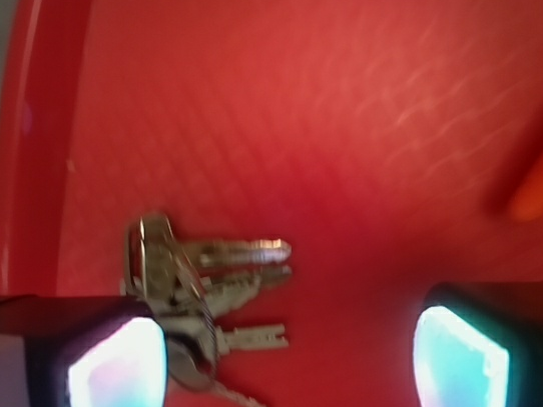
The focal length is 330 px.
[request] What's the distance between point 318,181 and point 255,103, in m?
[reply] around 0.032 m
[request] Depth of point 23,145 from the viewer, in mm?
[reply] around 109 mm
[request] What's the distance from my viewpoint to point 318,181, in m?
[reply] around 0.106 m
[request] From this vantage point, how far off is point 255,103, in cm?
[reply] around 10.6 cm
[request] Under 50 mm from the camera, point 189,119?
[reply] no
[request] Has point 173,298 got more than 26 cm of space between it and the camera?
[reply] no
